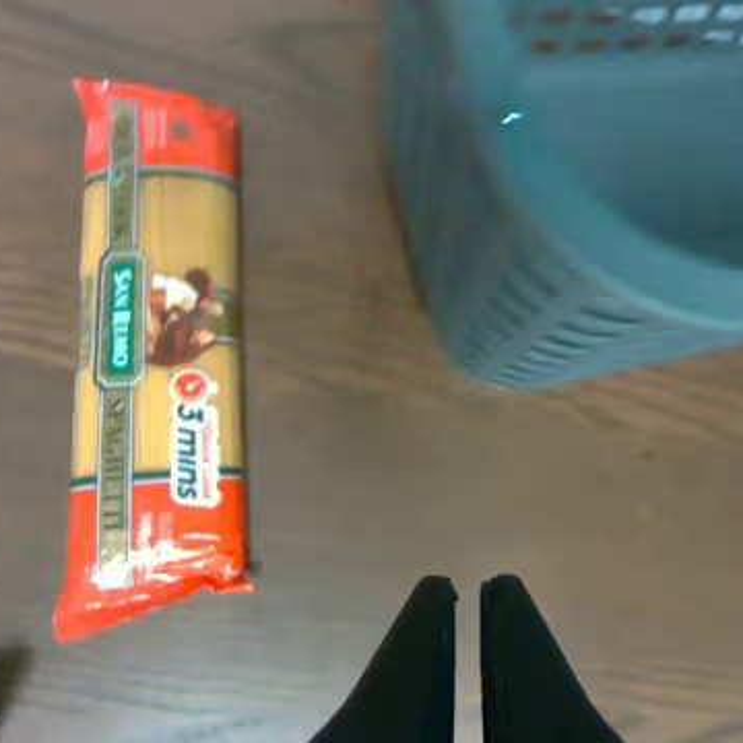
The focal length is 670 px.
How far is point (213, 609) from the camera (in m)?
0.370
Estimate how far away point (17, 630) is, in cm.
34.6
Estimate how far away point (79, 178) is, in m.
0.416
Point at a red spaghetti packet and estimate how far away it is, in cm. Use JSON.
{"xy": [159, 471], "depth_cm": 35.2}
